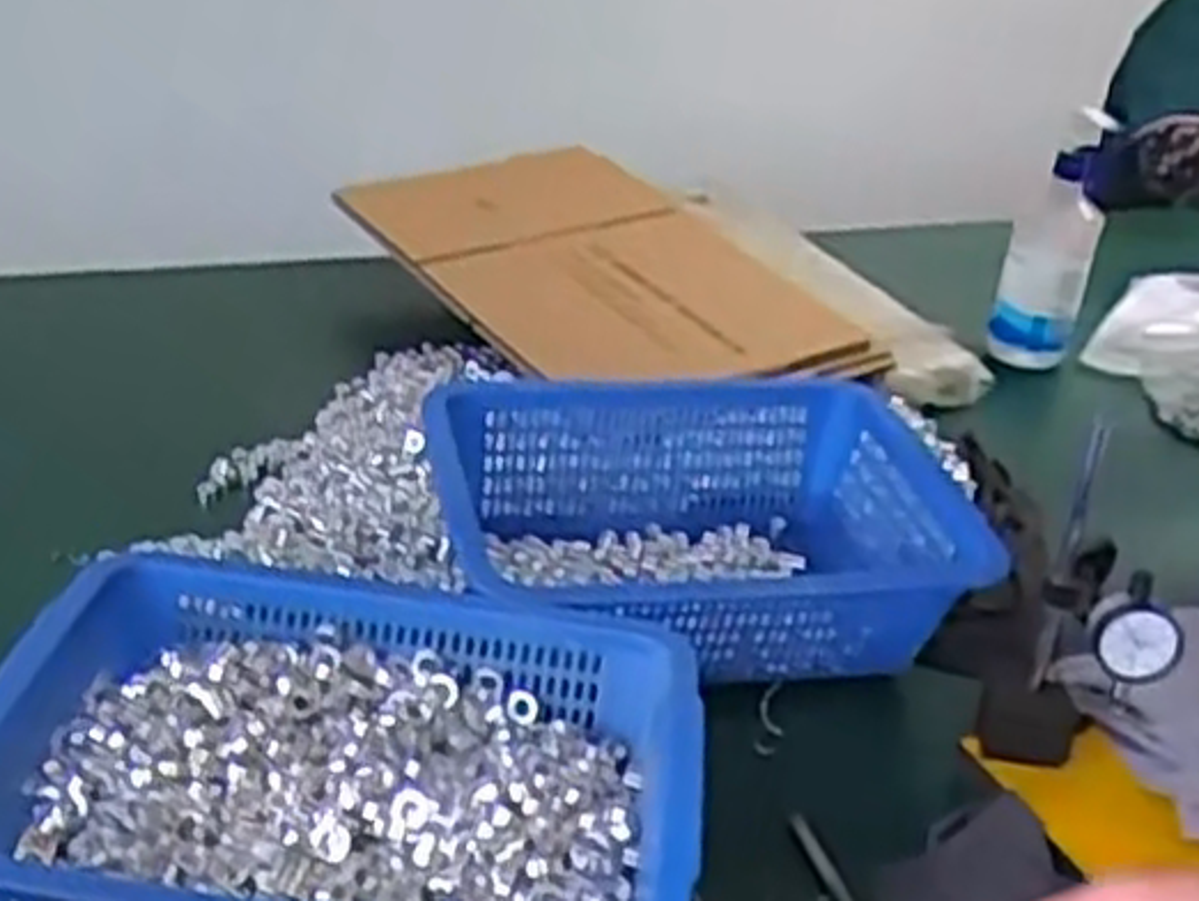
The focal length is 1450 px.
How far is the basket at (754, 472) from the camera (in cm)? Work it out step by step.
Endpoints: (455, 557), (1006, 549)
Real size ≈ 33.6 cm
Apparent size = √((1006 − 455)² + (557 − 549)²) = 551 px
Distance from the camera = focal length × real size / apparent size = 1450 × 33.6 / 551 = 88.4 cm
